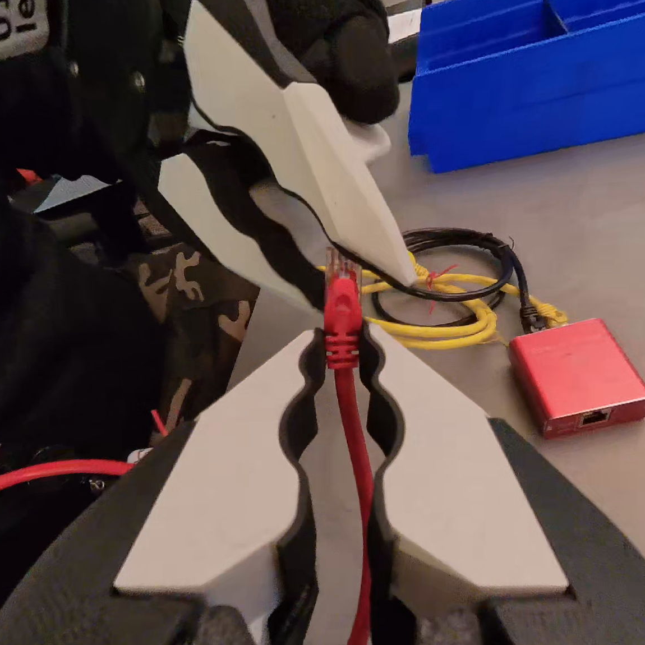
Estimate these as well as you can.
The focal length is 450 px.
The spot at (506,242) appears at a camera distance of 392 mm.
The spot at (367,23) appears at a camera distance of 176 mm.
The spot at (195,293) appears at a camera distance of 473 mm.
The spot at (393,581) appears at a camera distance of 69 mm.
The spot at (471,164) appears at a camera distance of 491 mm.
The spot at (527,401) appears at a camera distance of 277 mm.
